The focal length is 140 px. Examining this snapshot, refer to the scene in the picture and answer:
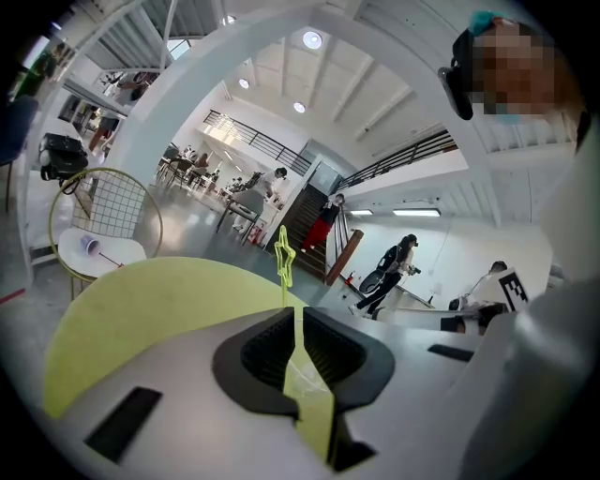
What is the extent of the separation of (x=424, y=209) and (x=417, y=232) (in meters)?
0.725

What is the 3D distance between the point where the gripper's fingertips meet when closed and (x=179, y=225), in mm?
1894

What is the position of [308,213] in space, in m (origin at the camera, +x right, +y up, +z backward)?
(0.279, 0.840, -4.379)

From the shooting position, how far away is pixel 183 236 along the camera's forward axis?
1.220 metres

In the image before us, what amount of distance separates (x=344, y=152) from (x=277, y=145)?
10.398ft

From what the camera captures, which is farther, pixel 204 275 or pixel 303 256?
pixel 303 256

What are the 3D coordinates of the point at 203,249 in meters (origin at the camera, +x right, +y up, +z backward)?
(-0.977, -0.100, -1.278)

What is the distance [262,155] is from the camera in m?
5.488

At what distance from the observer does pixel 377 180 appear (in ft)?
9.654

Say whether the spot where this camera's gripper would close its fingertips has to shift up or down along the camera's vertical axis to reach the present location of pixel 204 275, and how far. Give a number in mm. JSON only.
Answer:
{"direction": "down", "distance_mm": 35}

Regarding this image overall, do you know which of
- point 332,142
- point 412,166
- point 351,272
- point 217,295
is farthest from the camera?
point 332,142

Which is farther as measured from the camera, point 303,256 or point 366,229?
point 366,229

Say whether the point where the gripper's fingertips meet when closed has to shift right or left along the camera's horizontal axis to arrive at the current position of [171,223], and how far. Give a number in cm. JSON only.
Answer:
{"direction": "left", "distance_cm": 144.9}

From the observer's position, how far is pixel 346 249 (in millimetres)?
2668

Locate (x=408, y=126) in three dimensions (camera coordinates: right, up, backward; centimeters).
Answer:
(386.0, 407.3, -347.6)

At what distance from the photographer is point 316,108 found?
16.762ft

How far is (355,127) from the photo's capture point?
509.6 centimetres

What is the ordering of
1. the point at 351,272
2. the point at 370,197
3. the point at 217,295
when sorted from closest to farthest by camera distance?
the point at 217,295, the point at 370,197, the point at 351,272

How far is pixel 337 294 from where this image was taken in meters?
2.475

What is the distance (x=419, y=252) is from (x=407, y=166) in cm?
171.9

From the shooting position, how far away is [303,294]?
175.9 centimetres

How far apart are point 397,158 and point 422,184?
1654 millimetres

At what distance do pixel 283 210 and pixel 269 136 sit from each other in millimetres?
5360

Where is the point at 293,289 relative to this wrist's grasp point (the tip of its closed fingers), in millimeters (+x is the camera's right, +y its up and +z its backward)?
(-86, -581, -1651)

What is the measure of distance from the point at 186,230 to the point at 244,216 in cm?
81.0

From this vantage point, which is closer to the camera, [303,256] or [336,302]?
[336,302]

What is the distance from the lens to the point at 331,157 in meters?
6.513
